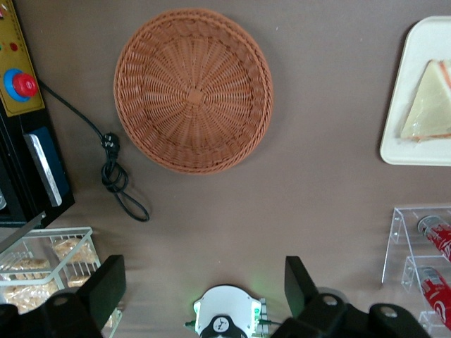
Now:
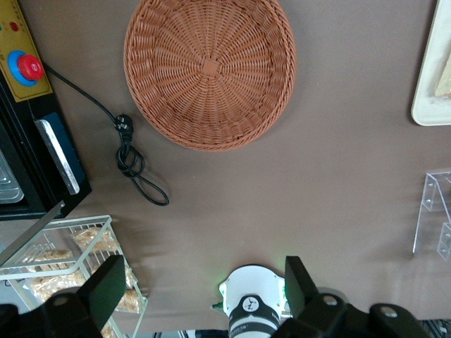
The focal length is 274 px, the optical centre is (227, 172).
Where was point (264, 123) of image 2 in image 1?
[242, 152]
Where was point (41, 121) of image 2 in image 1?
[30, 135]
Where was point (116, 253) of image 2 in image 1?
[94, 265]
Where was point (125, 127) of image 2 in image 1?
[112, 145]
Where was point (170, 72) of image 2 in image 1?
[157, 98]
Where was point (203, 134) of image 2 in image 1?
[185, 157]
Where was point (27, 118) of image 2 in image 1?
[17, 132]
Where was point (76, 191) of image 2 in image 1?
[58, 203]
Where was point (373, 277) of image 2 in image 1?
hidden
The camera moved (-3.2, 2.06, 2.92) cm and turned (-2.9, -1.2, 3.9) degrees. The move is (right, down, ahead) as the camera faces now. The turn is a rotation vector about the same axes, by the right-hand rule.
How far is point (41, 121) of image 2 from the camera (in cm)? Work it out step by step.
Match in image 1: (30, 135)
Lens distortion: small
Corrected for the turn = (30, 135) rotated by (2.9, 1.2, -3.9) degrees = (35, 135)
Disparity in y = 135 - 121 = 14 px
Pixels from centre = 135 - 172 = -37 px
Depth = (focal length * move down - pixels from centre * move ahead) / disparity = (274 * 2.06 - (-37) * 2.92) / 14 = (564.44 - (-108.04)) / 14 = 672.48 / 14 = 48.0 cm
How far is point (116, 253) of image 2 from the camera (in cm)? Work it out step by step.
Match in image 1: (94, 265)
Lens distortion: small
Corrected for the turn = (94, 265) rotated by (2.9, 1.2, -3.9) degrees = (109, 257)
Disparity in x = 109 - 116 = -7 px, too small to triangulate
Depth ~ 71.4 cm
